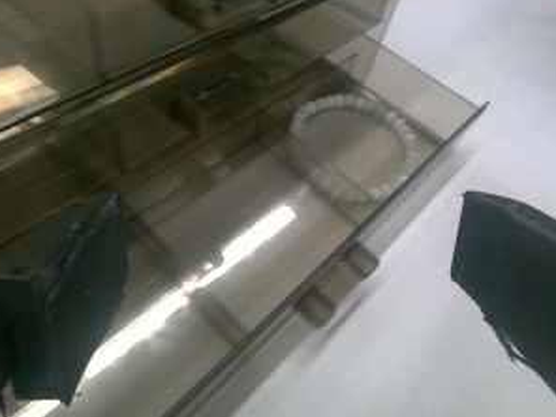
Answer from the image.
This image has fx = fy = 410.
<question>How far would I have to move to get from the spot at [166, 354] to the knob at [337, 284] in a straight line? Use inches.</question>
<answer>about 2.3 inches</answer>
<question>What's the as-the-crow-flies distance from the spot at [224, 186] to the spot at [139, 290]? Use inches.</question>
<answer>about 2.2 inches</answer>
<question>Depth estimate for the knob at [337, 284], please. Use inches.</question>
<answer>about 5.0 inches</answer>
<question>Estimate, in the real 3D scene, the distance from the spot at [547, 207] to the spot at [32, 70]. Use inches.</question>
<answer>about 8.4 inches</answer>
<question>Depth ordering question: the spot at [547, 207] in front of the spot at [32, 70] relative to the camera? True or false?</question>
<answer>false</answer>
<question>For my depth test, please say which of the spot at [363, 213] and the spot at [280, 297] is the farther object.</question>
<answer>the spot at [363, 213]</answer>
